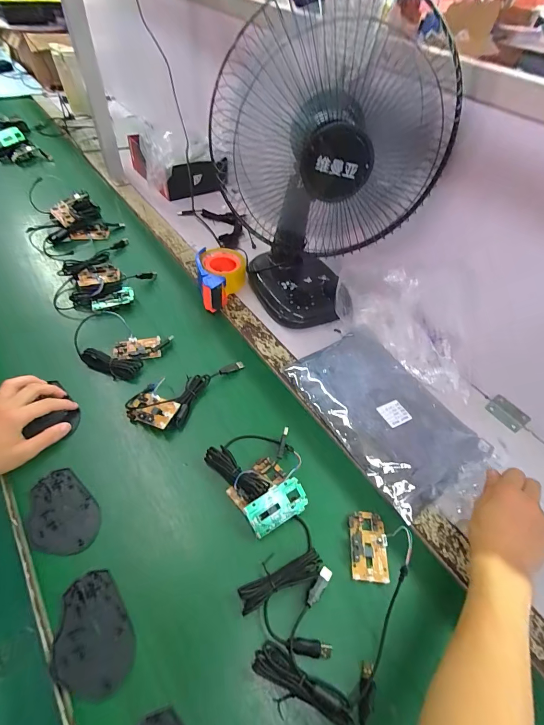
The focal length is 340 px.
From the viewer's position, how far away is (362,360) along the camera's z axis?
0.62 meters

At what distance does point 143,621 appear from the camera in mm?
369

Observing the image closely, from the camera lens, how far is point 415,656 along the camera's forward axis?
1.213ft

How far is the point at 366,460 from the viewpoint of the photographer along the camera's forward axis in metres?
0.51

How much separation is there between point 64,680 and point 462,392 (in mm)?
660

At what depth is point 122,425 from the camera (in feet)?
1.70

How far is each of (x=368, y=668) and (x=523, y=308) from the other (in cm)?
51.8

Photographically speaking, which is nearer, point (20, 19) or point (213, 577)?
point (213, 577)

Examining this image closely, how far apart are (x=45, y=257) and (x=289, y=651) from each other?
2.821 ft

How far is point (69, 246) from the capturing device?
0.81 m

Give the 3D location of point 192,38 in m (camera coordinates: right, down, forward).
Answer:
(-0.200, -0.818, 0.861)

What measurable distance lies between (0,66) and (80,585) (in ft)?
8.18

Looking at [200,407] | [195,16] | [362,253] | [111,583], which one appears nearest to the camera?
[111,583]

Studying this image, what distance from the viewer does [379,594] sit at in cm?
40.5

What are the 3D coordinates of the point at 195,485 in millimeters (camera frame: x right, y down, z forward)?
(-106, 170, 472)

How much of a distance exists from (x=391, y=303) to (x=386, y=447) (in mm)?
265

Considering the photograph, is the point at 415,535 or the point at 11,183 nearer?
the point at 415,535

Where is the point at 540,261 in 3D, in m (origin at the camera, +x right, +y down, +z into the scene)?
(0.380, -0.143, 0.482)

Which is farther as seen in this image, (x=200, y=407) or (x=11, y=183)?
(x=11, y=183)

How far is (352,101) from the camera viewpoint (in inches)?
19.19

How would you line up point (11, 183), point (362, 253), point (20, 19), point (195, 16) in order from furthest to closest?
point (20, 19), point (11, 183), point (195, 16), point (362, 253)

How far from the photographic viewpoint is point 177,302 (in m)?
0.71

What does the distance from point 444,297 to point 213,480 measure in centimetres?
49.0
